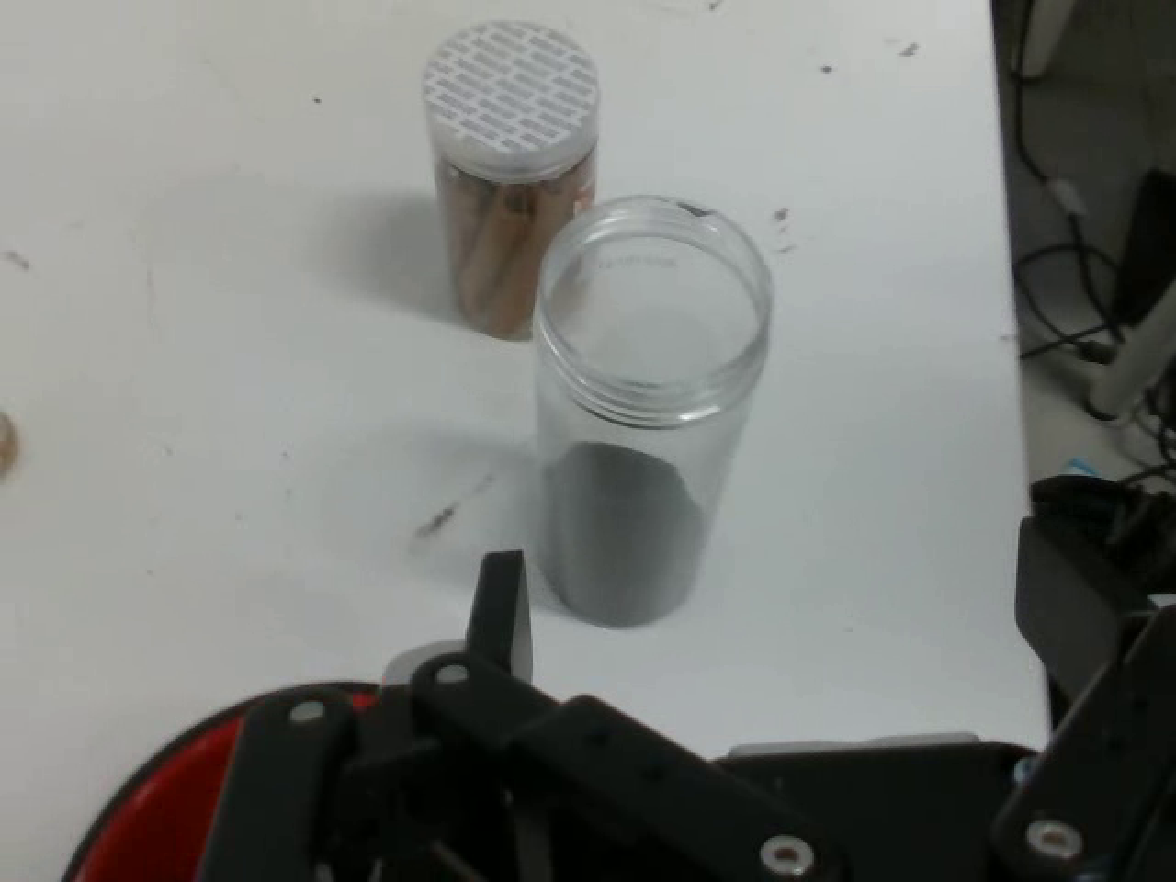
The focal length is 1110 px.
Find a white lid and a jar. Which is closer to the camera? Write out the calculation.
White lid: pixel (511, 96), depth ≈ 39.8 cm
Jar: pixel (655, 289), depth ≈ 29.0 cm
Compare the depths: 29.0 < 39.8
Closer: jar
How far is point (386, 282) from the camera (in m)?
0.50
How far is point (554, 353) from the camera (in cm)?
28.7
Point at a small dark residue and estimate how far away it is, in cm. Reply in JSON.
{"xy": [430, 528], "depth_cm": 44.6}
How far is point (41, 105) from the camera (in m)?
0.54
